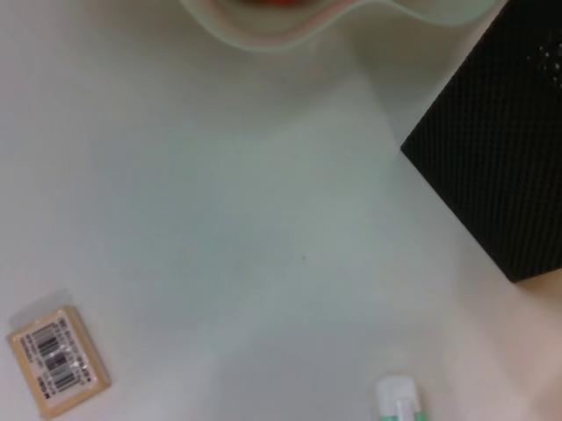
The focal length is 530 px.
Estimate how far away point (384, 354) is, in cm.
19.9
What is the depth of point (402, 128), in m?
0.226
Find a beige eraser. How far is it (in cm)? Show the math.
Location: (63, 370)
Edges: (38, 319), (78, 403)
Size in pixels = √((78 − 38)² + (403 − 319)²) = 93 px
Real size ≈ 3.2 cm
Depth = focal length × real size / size in pixels = 530 × 3.2 / 93 = 18.2 cm
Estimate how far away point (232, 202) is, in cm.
21.1
